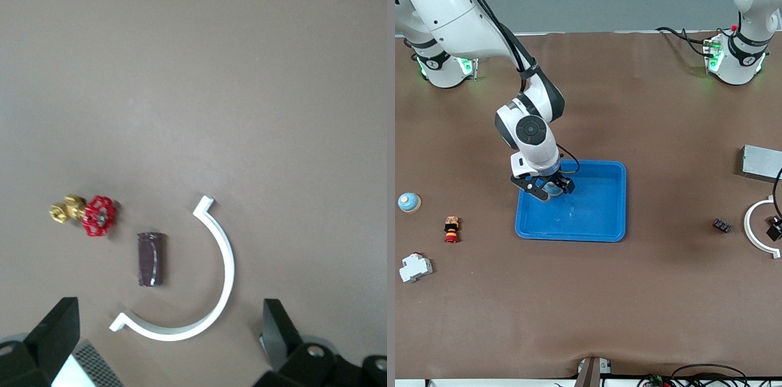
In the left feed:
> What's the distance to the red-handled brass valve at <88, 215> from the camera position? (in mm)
364 millimeters.
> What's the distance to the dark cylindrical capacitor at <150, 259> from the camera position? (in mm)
367 millimeters.
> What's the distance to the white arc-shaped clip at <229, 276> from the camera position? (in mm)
346 millimeters.
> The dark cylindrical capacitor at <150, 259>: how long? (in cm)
6.3 centimeters.
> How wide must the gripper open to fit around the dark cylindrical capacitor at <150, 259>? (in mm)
30 millimeters.
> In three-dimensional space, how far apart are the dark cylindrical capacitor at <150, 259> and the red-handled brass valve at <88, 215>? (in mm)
88 millimeters.
